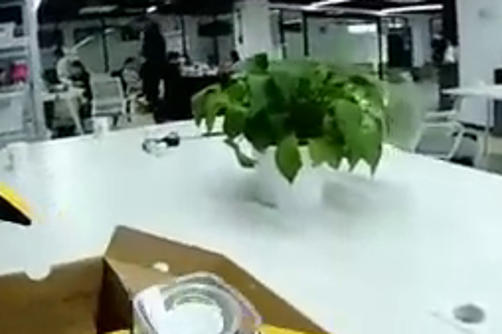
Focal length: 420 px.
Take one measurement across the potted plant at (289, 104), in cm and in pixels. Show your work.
Actual span ≈ 24.5 cm
Edge pixels: (257, 56), (331, 167)
Span in pixels = √((331 - 257)² + (167 - 56)²) = 133 px
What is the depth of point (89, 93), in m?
5.77
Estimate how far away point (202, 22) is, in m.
5.89
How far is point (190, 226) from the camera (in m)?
0.74
